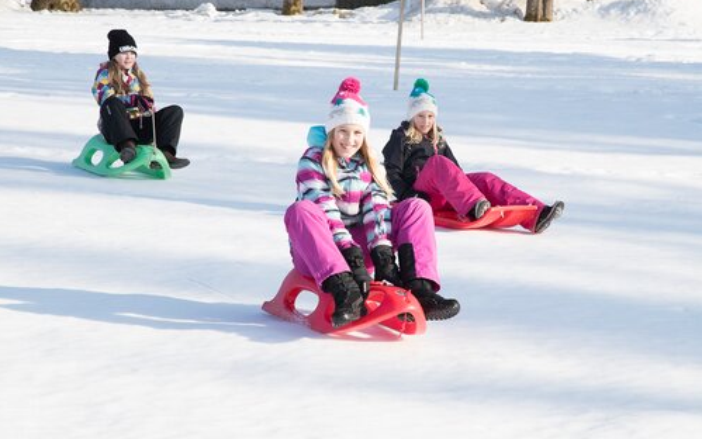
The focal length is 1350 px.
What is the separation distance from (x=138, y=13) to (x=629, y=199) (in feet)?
92.5

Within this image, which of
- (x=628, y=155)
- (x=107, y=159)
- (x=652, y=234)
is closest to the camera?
(x=652, y=234)

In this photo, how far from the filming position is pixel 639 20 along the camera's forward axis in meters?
27.1

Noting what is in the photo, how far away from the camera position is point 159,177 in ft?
26.9

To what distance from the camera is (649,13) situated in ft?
90.2

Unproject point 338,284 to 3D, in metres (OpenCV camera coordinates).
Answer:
(-0.04, 0.21, 4.36)

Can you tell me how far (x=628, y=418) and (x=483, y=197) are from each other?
3.11 metres

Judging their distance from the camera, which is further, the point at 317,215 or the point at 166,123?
the point at 166,123

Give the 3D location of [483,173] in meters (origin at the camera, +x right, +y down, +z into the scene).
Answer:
(0.69, -0.24, 7.01)

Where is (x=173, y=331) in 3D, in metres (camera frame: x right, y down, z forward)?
(-0.59, 0.37, 4.48)

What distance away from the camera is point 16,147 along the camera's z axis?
9249 millimetres

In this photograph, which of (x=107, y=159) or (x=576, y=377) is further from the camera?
(x=107, y=159)

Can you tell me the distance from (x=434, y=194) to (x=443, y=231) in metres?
0.20

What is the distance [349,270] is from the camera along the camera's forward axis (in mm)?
4442

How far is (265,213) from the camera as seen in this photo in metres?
7.05

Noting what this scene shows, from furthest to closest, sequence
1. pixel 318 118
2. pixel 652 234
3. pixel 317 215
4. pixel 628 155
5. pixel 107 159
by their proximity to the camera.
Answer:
1. pixel 318 118
2. pixel 628 155
3. pixel 107 159
4. pixel 652 234
5. pixel 317 215

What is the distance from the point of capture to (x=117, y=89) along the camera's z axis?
825cm

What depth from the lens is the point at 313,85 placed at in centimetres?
1429

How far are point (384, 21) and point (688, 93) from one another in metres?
15.9

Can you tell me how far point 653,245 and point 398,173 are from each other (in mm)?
1315

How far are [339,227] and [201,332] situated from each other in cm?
60

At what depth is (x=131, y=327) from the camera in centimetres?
451

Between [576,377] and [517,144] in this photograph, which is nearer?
[576,377]
